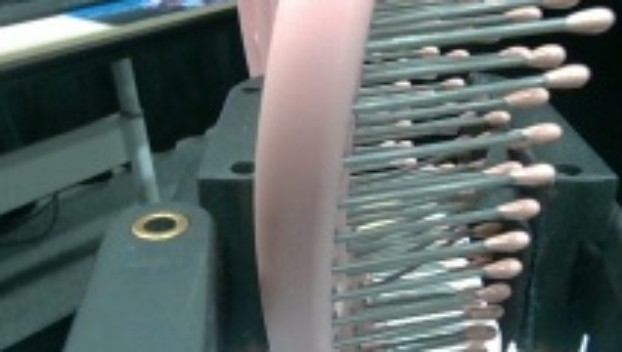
Depth reading at the surface at (227, 139)? Use a full sentence.
The image puts the surface at (227, 139) at a depth of 0.096m.

Depth reading at the surface at (180, 145)? Use a full sentence.
The image puts the surface at (180, 145) at a depth of 2.534m.

Depth reading at the surface at (189, 271)? Use a full sentence.
The image puts the surface at (189, 271) at a depth of 0.070m.

Depth reading at the surface at (239, 280)? Use a full sentence.
The image puts the surface at (239, 280) at a depth of 0.086m.

Depth reading at the surface at (142, 274)? Use a full sentence.
The image puts the surface at (142, 274) at a depth of 0.070m.

Depth reading at the surface at (585, 212)? Use a full sentence.
The image puts the surface at (585, 212) at a depth of 0.084m.

Is the gap between the camera and the surface at (30, 101) smaller than 1.4m? True or false?
false

